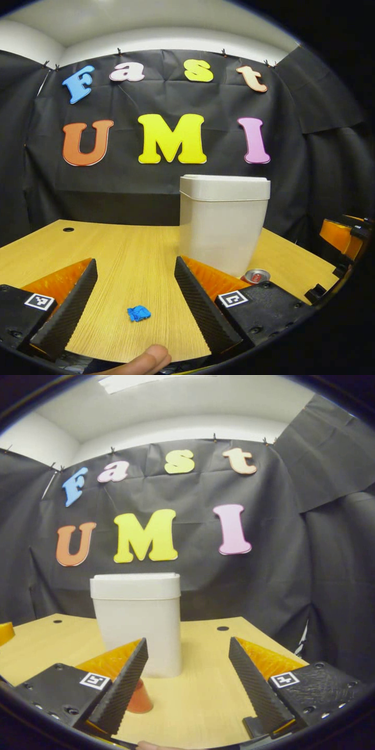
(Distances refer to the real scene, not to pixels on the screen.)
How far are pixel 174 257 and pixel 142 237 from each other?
0.620 ft

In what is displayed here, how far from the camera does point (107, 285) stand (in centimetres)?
28.6

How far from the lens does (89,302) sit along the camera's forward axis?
21.4 centimetres

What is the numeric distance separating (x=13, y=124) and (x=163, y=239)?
41.27 inches

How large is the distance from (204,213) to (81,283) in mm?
266

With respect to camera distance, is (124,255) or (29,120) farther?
(29,120)

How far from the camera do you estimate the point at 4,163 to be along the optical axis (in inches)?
17.26

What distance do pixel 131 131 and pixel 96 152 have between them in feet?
0.715

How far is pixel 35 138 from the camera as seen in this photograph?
0.603 metres

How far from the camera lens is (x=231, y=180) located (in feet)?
1.069

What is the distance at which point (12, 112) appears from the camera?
42.8 cm

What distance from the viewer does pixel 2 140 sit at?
404 millimetres

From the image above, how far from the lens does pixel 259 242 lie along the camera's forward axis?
0.607 meters

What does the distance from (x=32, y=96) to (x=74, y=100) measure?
32.4cm

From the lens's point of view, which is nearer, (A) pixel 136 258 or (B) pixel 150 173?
(A) pixel 136 258

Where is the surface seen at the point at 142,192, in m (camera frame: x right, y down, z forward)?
(-0.217, 0.027, 0.782)

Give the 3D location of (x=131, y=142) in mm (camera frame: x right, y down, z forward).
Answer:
(-266, -255, 762)

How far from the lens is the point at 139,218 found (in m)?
0.777

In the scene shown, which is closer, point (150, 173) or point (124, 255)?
point (124, 255)

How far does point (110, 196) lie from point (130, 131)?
0.386 m

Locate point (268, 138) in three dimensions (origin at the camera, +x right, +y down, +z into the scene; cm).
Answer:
(49.6, -31.3, 85.3)
